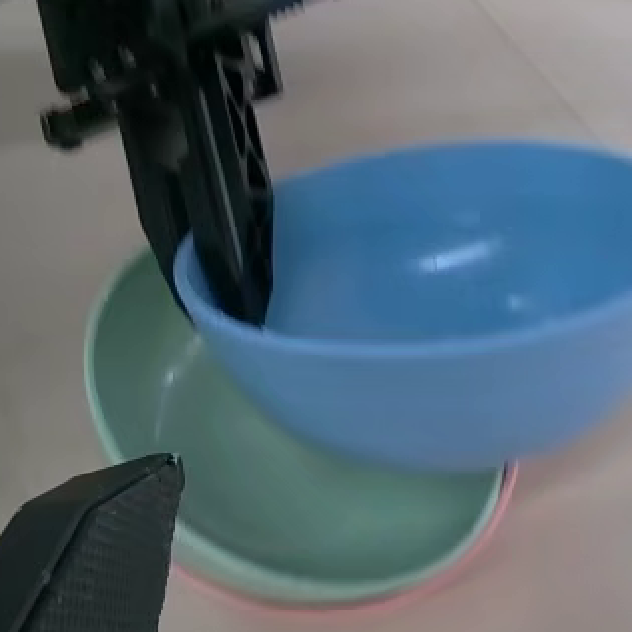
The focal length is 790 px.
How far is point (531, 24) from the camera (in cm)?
47.9
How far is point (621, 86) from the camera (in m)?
0.46
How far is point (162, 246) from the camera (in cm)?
21.7
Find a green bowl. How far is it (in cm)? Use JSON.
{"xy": [290, 525], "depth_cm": 26.0}
